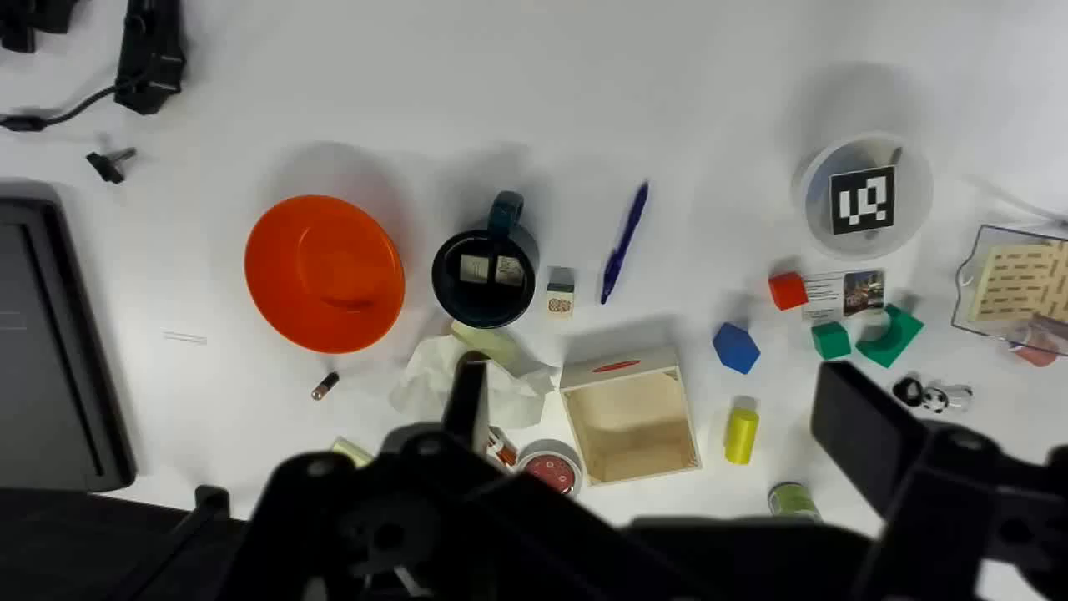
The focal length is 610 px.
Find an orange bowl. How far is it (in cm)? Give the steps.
Location: (324, 270)
Endpoints: (278, 204), (371, 344)
Size in the image = sqrt((371 - 278)**2 + (344 - 204)**2) = 168 px
True size ~ 18.3 cm
Depth = focal length * true size / size in the image = 610 * 18.3 / 168 = 66.4 cm
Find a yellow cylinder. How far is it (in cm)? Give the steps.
Location: (743, 422)
Endpoints: (735, 463), (746, 409)
Size in the image = sqrt((746 - 735)**2 + (463 - 409)**2) = 55 px
True size ~ 6.6 cm
Depth = focal length * true size / size in the image = 610 * 6.6 / 55 = 73.2 cm
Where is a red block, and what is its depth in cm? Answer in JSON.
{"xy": [788, 285], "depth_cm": 64.1}
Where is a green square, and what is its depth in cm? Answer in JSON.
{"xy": [828, 335], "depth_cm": 65.6}
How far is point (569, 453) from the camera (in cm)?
76.9
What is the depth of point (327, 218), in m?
0.684
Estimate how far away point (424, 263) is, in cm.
70.9
